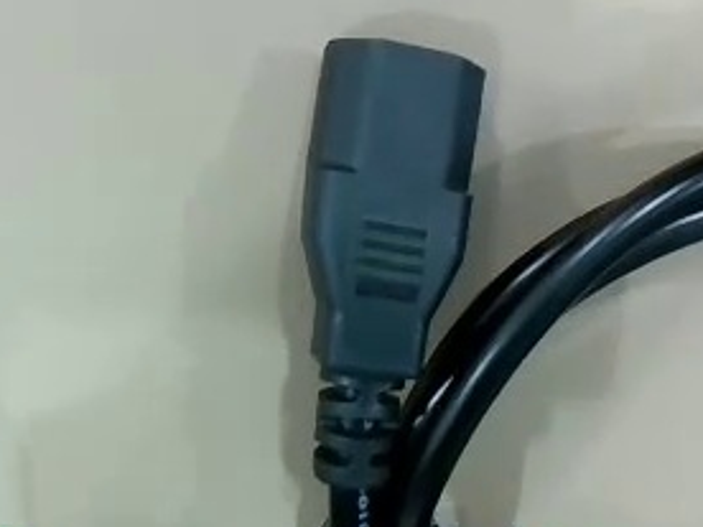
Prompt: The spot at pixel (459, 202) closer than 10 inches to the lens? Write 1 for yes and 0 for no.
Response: 1

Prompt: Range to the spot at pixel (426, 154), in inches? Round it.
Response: 5 inches

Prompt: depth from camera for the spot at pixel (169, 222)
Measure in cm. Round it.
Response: 13 centimeters

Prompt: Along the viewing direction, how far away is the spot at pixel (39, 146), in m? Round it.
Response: 0.13 meters

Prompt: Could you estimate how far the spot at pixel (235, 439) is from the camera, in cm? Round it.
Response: 14 centimeters

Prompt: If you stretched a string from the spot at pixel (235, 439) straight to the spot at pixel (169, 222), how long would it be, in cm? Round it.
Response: 4 centimeters

